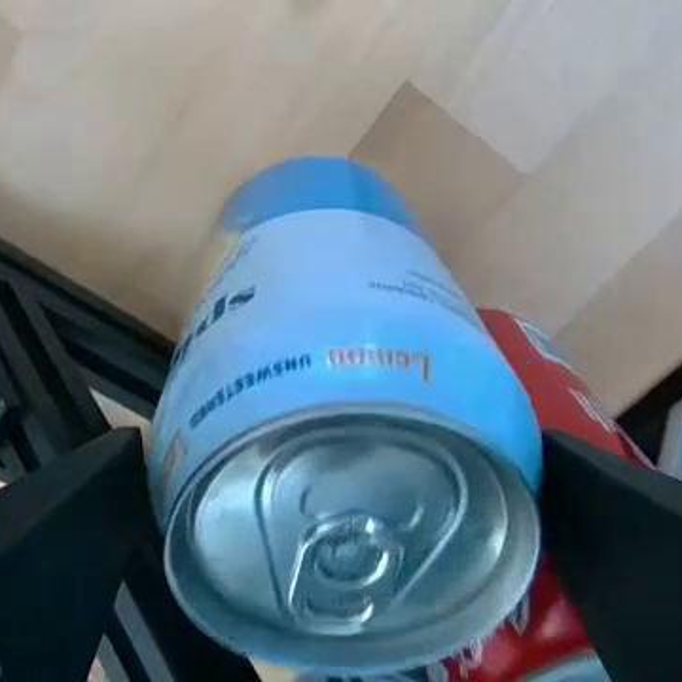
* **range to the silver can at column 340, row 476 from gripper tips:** 2.7 cm
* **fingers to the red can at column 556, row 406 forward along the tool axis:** 3.2 cm
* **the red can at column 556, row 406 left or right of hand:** Right
